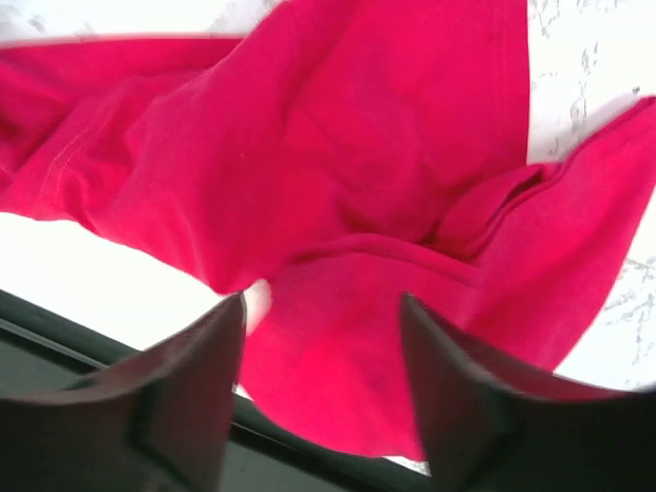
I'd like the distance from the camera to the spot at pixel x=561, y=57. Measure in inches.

Looks like 10.1 inches.

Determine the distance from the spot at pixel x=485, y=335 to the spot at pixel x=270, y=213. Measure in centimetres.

Just about 14.8 centimetres.

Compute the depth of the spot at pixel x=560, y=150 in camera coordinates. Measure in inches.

Around 10.6 inches.

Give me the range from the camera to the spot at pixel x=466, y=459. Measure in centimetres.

Roughly 7.7 centimetres from the viewpoint.

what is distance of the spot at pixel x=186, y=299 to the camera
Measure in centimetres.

Looks like 27.2 centimetres.

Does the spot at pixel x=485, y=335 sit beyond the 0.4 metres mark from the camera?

No

